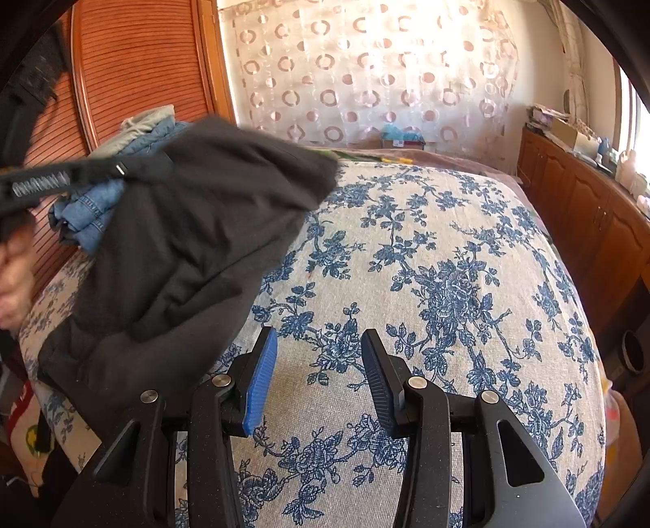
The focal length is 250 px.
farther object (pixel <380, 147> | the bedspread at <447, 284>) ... Pixel <380, 147>.
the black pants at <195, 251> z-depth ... 0.16 meters.
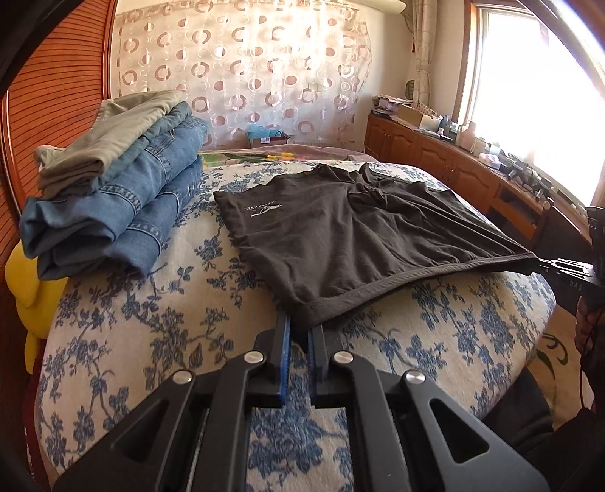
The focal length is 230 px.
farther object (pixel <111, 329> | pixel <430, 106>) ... Pixel <430, 106>.
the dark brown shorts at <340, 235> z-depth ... 0.21 meters.
